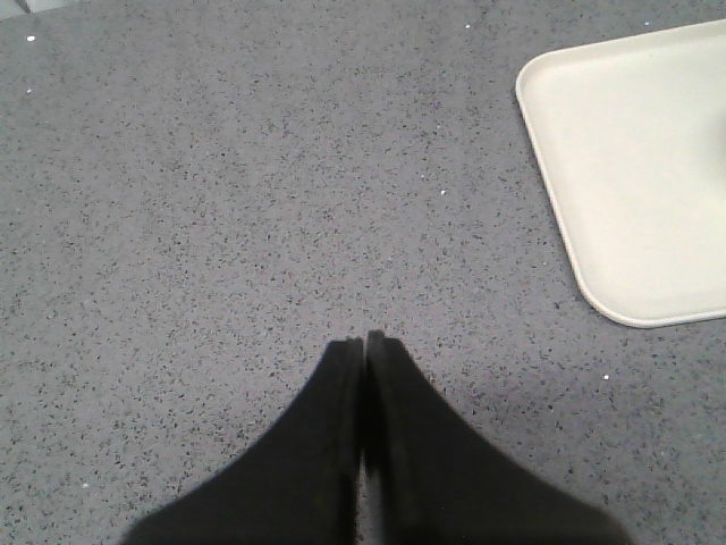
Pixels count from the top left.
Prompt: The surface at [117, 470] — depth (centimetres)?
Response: ~32.8 centimetres.

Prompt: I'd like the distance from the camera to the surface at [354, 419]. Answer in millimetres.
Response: ~89 millimetres.

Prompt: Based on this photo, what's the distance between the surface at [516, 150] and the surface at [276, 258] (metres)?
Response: ~0.186 metres.

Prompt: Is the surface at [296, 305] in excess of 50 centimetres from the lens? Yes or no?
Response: No.

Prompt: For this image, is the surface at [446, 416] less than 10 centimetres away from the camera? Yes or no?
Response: Yes.

